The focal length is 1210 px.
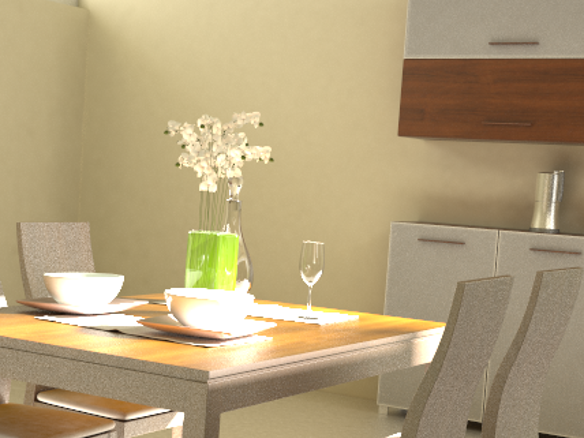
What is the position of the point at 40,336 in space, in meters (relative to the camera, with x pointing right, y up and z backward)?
(-0.62, -0.29, -2.91)

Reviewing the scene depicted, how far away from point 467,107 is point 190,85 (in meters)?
1.93

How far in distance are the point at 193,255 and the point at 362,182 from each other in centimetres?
341

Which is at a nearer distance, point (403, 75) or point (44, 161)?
point (403, 75)

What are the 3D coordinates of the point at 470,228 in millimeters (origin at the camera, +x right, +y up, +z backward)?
(882, -52, -6164)

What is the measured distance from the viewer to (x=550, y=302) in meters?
3.20

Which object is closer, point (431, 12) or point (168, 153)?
point (431, 12)

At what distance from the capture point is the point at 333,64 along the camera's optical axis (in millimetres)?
6923

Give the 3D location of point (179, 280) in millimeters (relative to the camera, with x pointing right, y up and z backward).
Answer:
(-694, -378, -7431)

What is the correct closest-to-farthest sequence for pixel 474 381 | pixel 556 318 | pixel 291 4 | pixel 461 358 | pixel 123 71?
pixel 461 358 → pixel 474 381 → pixel 556 318 → pixel 291 4 → pixel 123 71

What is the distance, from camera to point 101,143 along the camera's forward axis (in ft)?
25.3

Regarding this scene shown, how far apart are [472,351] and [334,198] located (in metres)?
4.18

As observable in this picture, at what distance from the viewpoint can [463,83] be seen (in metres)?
6.19

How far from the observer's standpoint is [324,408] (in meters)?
6.44

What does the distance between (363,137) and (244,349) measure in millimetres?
4003

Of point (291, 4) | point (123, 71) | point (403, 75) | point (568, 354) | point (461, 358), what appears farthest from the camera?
point (123, 71)

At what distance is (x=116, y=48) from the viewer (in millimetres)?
7665

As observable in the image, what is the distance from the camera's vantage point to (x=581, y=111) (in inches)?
232

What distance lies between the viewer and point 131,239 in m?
7.61

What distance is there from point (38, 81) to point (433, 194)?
2534 millimetres

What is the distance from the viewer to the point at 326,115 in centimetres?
694

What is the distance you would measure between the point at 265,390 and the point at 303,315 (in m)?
0.93
